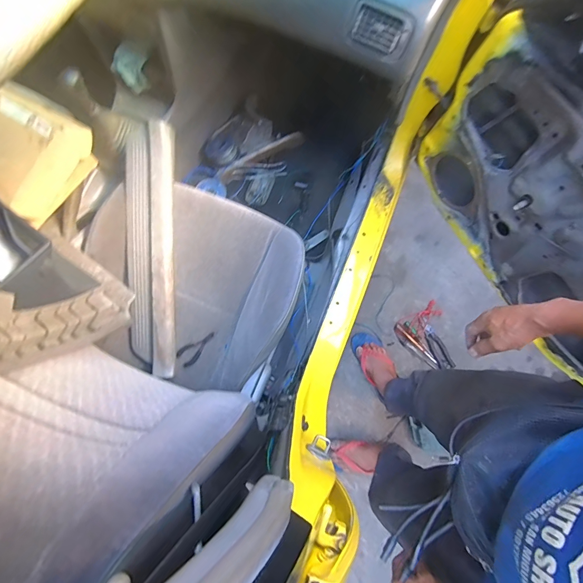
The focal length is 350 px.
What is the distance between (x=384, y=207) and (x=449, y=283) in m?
0.477

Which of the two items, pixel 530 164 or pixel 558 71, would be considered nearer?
pixel 558 71

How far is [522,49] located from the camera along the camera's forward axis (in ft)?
2.078

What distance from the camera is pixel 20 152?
72.1 cm

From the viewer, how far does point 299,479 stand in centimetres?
54.7

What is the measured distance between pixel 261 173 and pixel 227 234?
36.3cm

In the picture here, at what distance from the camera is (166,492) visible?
0.417m

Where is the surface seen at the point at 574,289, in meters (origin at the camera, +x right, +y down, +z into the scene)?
(0.637, -0.004, 0.794)

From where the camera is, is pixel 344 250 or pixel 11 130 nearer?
pixel 11 130

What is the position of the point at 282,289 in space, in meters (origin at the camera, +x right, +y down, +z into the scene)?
(-0.022, -0.004, 0.829)

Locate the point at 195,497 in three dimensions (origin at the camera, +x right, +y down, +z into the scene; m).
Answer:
(-0.117, 0.253, 0.434)

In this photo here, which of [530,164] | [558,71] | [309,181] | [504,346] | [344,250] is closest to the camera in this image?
[504,346]

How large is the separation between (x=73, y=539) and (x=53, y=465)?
0.119m

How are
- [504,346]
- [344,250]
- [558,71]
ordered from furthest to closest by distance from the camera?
[344,250]
[558,71]
[504,346]

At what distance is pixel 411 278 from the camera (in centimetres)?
132.8

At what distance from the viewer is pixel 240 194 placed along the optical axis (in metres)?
1.144

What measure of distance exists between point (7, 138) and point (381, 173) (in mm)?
943

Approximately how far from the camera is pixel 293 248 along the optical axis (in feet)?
2.788

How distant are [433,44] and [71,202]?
2.884ft

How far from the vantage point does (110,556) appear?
13.19 inches

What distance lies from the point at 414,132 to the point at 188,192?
653 mm

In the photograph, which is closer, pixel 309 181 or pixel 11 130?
pixel 11 130

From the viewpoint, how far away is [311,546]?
48.2 centimetres
